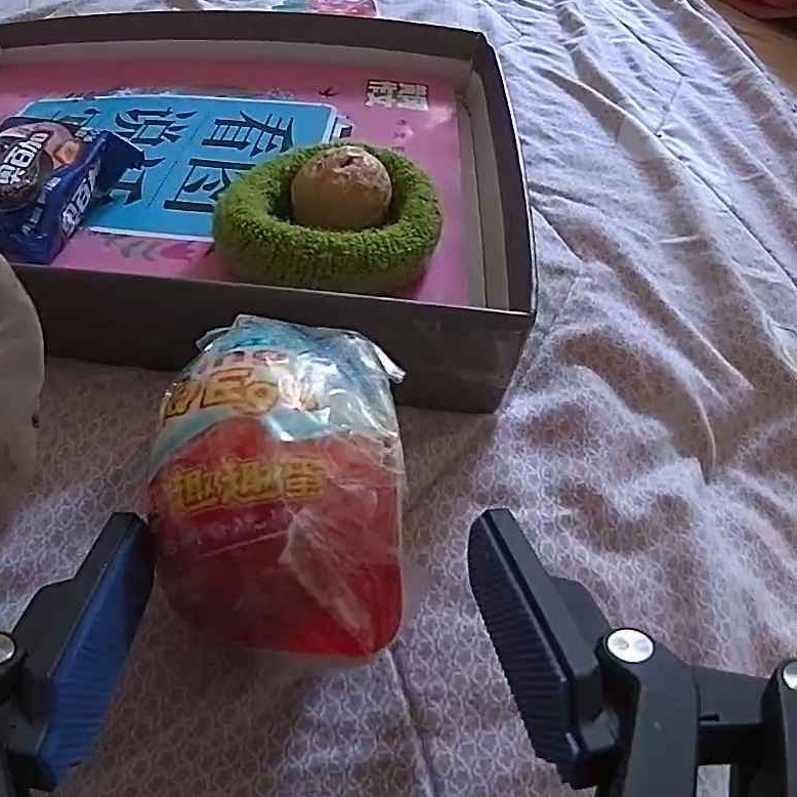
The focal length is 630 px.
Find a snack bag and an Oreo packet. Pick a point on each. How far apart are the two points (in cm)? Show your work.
Snack bag: at (279, 483), depth: about 10.2 cm
Oreo packet: at (23, 186), depth: about 19.5 cm
Gap in the image plane: about 12.4 cm
Depth gap = 19.5 - 10.2 = 9.3 cm
Distance = sqrt(gap in the image plane^2 + depth gap^2) = sqrt(12.4^2 + 9.3^2) = 15.5 cm
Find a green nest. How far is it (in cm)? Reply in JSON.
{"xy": [256, 233], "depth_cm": 17.9}
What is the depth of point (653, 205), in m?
0.24
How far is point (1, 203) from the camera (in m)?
0.19
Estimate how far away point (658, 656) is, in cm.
6.9
